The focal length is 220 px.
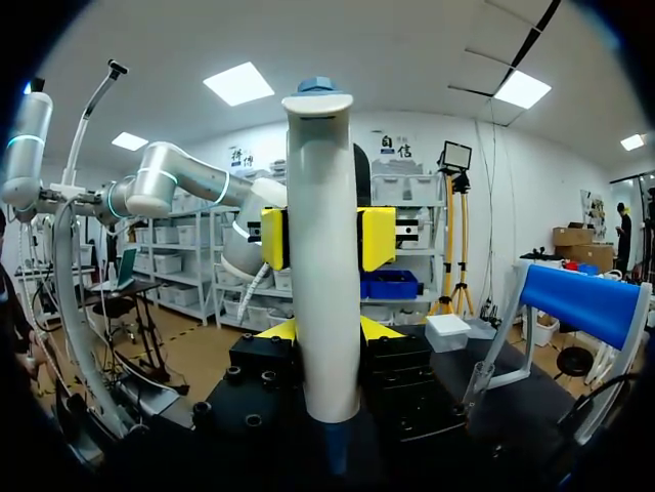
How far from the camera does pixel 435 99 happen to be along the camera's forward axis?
189.7cm

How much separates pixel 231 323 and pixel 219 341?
32.8 cm

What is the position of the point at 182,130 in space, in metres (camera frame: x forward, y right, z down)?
(2.374, -2.257, -1.645)

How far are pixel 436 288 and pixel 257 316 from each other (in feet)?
6.091

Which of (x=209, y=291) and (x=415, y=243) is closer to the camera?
(x=415, y=243)

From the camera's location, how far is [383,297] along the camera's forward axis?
173.9cm

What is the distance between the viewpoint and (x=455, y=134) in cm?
215.4

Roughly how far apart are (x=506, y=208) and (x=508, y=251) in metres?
0.542

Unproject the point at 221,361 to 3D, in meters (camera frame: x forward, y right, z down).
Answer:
(1.473, -0.956, 1.050)

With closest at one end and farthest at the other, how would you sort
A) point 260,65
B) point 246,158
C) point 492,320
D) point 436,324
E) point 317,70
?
point 436,324, point 260,65, point 317,70, point 492,320, point 246,158

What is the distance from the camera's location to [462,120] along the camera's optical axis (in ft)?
6.988

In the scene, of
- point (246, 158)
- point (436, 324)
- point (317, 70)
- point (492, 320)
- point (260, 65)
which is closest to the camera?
point (436, 324)

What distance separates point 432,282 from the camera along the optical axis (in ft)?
7.004

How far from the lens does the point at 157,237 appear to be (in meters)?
2.390

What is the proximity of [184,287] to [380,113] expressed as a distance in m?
3.474

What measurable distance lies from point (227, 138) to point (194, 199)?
1156 mm

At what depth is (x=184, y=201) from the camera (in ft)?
7.209

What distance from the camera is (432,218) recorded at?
83.09 inches

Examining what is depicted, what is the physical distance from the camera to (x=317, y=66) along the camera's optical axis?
153.3cm

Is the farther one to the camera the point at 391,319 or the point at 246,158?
the point at 246,158

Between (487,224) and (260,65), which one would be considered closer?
(260,65)

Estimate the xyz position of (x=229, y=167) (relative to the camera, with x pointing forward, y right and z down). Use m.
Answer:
(2.660, -1.429, -1.006)

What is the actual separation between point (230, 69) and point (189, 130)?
1612mm
